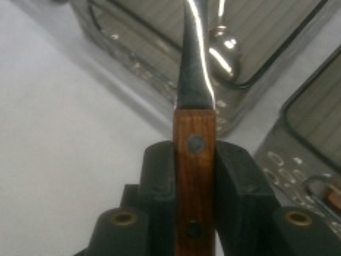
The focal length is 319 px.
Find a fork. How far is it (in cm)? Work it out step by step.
Location: (194, 182)
Opposite edges: (173, 144), (215, 144)
Apparent size = 215 − 173 = 42 px
Real size ≈ 1.1 cm
Distance = focal length × real size / apparent size = 319 × 1.1 / 42 = 8.4 cm
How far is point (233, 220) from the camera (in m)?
0.074
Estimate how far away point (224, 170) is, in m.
0.079
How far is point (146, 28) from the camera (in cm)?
17.2
